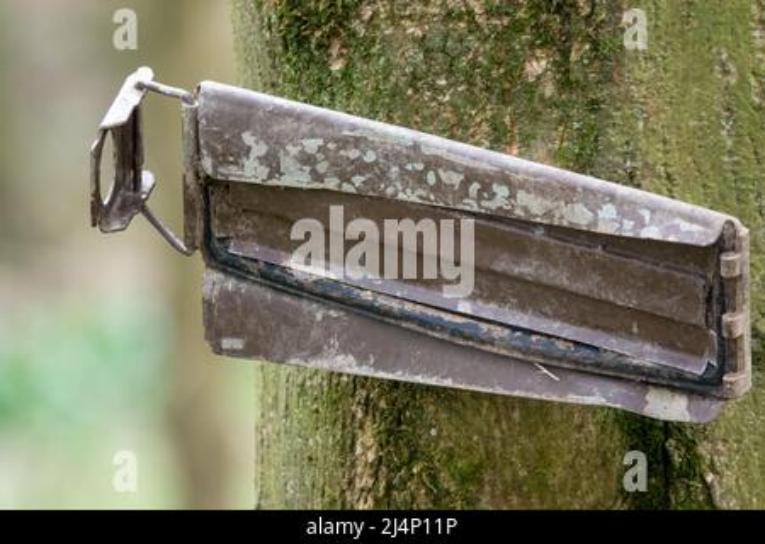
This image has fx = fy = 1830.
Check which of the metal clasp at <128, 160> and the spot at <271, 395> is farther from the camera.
Looks like the spot at <271, 395>.
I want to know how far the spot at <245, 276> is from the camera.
The depth is 85.6 cm.
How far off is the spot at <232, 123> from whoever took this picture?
Maybe 82.3 cm.
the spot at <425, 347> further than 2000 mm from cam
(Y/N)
N.
